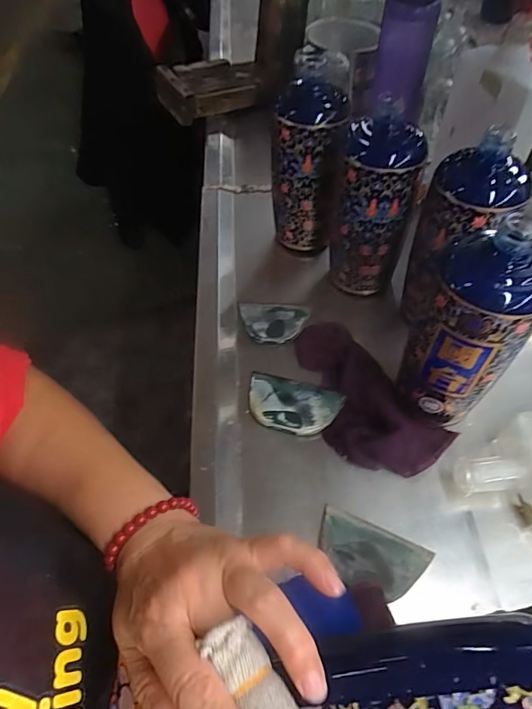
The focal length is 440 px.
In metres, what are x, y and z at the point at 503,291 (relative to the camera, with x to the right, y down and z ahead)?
(0.159, -0.042, 0.290)

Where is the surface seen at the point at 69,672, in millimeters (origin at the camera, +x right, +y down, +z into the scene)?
(-102, 165, 214)

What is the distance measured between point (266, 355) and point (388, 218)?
18.1 centimetres

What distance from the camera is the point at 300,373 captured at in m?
0.44

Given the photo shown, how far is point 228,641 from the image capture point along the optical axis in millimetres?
180

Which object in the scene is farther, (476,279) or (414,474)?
(414,474)

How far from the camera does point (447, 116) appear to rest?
1.772 feet

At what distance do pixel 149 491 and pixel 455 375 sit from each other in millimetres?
244

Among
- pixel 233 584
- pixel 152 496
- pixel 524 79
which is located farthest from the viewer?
pixel 524 79

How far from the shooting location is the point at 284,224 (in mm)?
543

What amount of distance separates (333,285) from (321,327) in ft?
0.23

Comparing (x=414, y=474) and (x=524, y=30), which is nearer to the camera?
(x=414, y=474)

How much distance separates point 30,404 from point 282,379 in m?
0.22

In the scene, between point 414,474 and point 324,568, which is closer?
point 324,568

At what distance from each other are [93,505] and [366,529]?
20.7 centimetres

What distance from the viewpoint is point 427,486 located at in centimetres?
36.7

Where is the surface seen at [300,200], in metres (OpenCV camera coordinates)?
(0.040, -0.170, 0.509)

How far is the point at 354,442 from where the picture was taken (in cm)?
37.6

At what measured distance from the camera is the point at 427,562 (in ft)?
1.05

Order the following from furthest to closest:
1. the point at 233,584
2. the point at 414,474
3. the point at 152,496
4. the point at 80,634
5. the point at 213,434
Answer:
the point at 213,434 > the point at 414,474 > the point at 152,496 > the point at 80,634 > the point at 233,584

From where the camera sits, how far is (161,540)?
24.9 centimetres

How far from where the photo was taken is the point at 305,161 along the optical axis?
47.4 centimetres
